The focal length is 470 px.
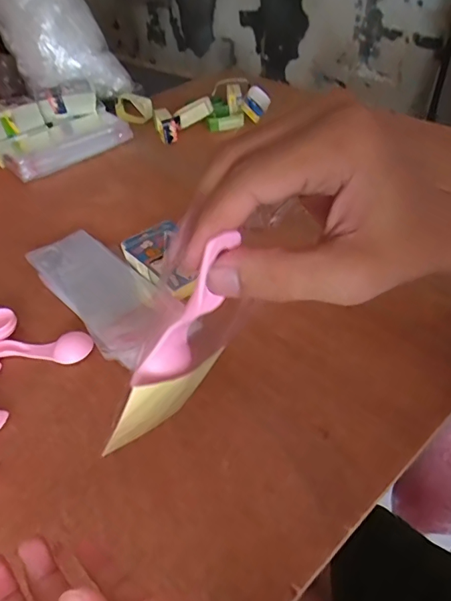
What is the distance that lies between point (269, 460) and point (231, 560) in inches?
2.99

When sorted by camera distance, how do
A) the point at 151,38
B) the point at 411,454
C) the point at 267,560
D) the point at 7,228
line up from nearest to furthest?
the point at 267,560 < the point at 411,454 < the point at 7,228 < the point at 151,38

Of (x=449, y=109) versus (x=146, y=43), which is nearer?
(x=449, y=109)

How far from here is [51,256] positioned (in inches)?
22.31

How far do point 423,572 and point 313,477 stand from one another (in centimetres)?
26.8

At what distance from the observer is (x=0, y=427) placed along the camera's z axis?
396 mm

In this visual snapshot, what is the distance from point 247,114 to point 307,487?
701 mm

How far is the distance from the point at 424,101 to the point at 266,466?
1246 millimetres

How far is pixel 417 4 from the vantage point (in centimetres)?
115.4

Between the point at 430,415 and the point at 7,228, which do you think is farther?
the point at 7,228

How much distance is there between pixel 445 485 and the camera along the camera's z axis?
62.3 cm

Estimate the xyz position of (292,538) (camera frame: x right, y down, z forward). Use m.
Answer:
(0.045, 0.158, 0.313)

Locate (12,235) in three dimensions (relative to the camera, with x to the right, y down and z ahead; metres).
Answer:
(-0.289, -0.088, 0.642)

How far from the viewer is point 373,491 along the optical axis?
32.9 centimetres

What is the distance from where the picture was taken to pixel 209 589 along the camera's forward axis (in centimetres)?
29.4

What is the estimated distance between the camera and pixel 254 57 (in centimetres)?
173.5

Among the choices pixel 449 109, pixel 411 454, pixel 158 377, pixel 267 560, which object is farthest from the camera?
pixel 449 109

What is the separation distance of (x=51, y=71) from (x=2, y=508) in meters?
0.78

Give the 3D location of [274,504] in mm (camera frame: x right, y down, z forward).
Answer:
(34, 144, 332)

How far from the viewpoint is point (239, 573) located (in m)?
0.30

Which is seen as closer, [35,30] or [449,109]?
[35,30]

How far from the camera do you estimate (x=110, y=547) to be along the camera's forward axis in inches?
12.54

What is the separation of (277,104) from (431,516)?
723 mm
